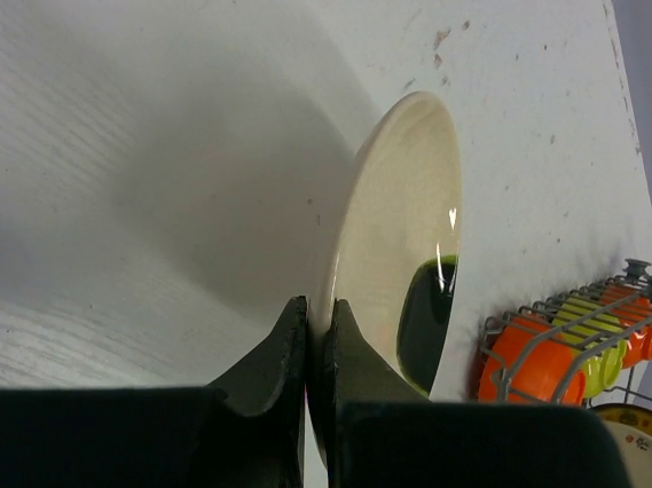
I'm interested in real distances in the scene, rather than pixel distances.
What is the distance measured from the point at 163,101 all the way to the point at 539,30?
12.32 inches

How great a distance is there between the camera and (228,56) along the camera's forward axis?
20.0 centimetres

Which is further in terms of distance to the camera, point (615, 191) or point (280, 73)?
point (615, 191)

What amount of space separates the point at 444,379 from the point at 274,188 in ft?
0.75

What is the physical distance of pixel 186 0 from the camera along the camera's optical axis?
0.18 m

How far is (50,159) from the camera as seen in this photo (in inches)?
6.54

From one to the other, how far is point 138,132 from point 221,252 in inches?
2.53

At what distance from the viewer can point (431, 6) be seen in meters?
0.27

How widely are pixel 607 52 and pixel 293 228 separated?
1.345 feet

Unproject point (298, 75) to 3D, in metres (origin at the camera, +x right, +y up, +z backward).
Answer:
(-0.014, 0.084, -0.224)

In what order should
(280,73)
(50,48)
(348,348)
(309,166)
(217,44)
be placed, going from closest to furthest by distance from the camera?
1. (348,348)
2. (50,48)
3. (217,44)
4. (280,73)
5. (309,166)

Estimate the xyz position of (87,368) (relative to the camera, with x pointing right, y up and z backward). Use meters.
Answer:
(-0.099, -0.052, -0.187)

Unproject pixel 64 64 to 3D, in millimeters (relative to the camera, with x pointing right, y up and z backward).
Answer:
(-94, 64, -164)

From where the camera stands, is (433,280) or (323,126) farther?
(323,126)

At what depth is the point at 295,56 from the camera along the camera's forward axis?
0.725 ft

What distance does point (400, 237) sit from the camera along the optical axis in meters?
0.19

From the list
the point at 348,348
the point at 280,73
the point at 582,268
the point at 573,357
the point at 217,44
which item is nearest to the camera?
the point at 348,348

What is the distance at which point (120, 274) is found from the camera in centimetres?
18.8

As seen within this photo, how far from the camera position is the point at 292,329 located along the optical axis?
0.396ft

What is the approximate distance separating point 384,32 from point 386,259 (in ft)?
0.47

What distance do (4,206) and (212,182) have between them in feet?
0.26

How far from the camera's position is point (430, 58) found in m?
0.28
